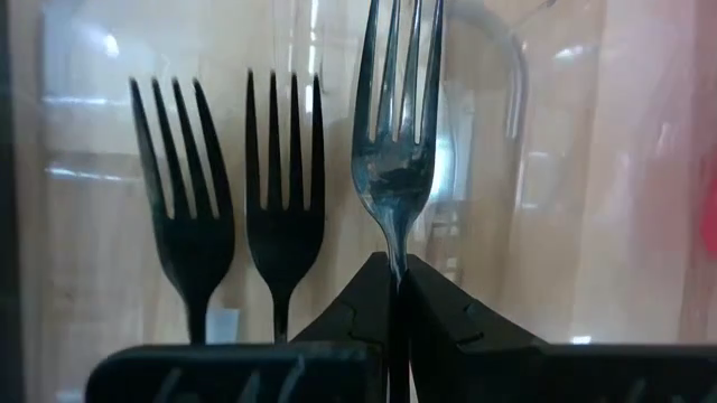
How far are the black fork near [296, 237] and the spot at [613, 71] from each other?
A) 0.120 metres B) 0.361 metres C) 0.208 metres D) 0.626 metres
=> A
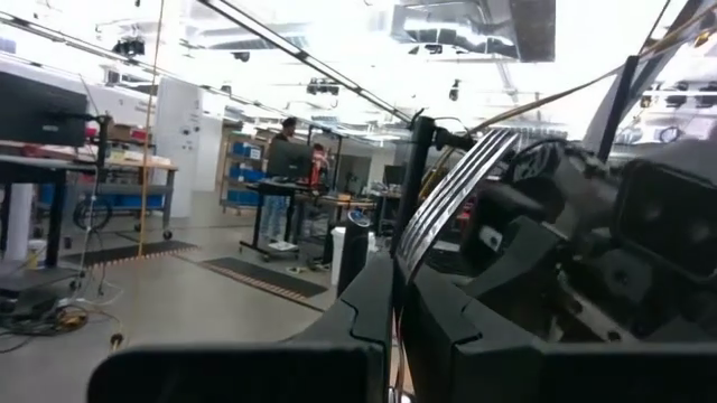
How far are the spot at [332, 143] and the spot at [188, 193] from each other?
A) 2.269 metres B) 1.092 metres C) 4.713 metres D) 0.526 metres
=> A
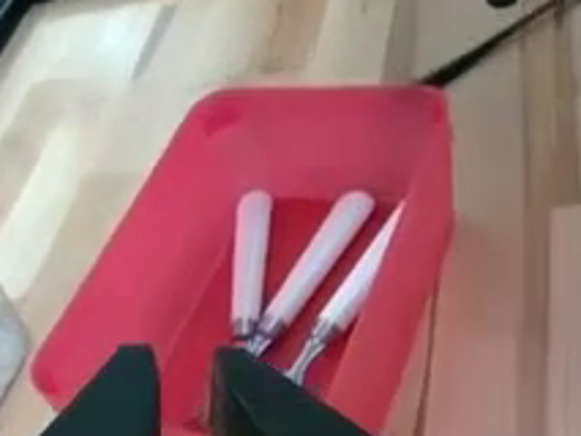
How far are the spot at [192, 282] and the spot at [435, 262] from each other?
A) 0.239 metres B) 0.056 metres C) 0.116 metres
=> C
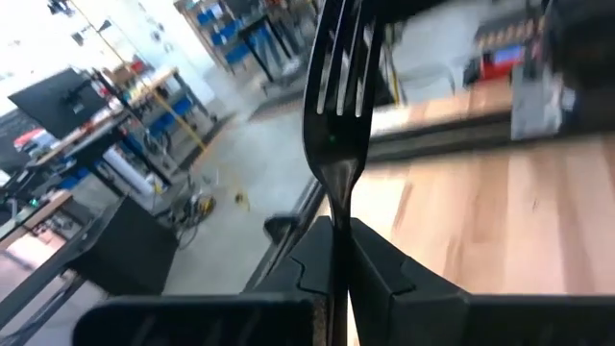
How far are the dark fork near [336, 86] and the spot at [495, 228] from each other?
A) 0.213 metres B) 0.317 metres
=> B
